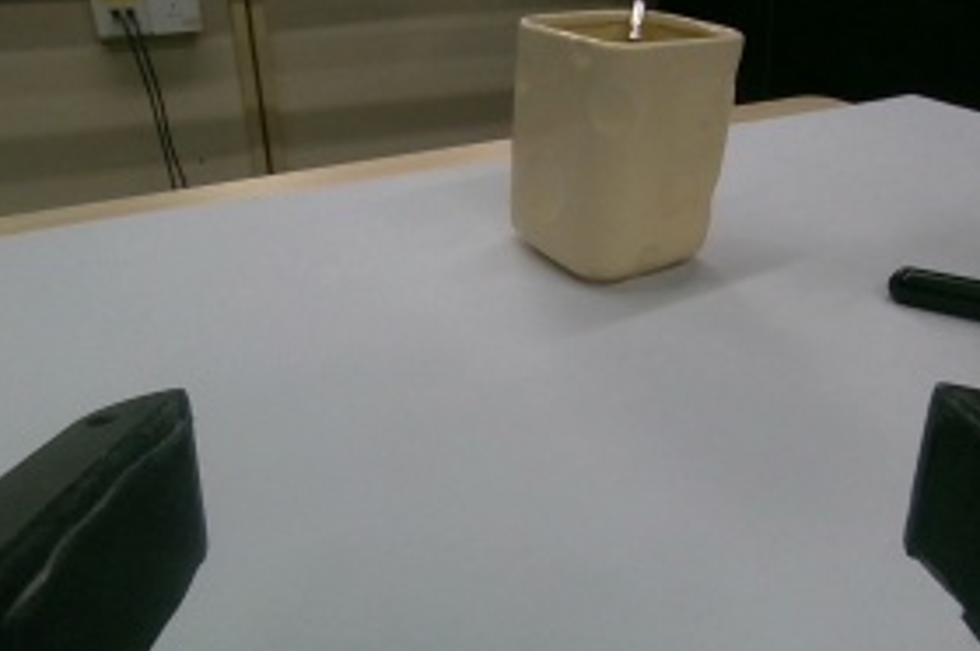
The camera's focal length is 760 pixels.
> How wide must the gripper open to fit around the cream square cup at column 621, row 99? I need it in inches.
3.8 inches
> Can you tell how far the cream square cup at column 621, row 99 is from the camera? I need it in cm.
30.9 centimeters
